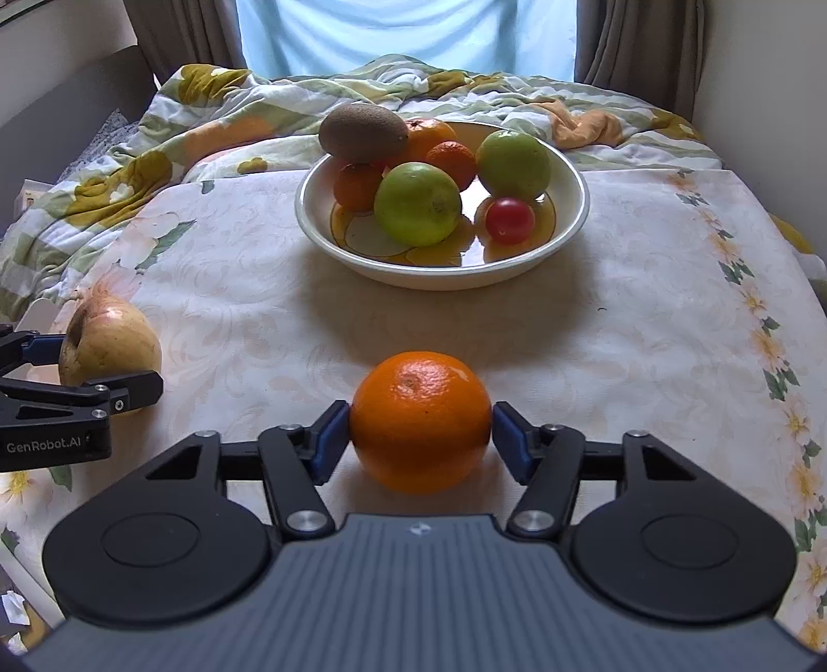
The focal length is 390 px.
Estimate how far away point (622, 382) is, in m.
0.174
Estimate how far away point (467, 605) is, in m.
0.039
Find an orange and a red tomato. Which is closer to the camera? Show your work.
Orange: pixel (420, 411), depth ≈ 11.4 cm
Red tomato: pixel (509, 218), depth ≈ 21.8 cm
Depths: 11.4 < 21.8
Closer to the camera: orange
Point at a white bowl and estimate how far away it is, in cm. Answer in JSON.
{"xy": [567, 189], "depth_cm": 24.0}
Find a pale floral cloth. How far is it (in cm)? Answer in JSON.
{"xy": [678, 320], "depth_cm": 19.4}
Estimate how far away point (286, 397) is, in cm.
18.2
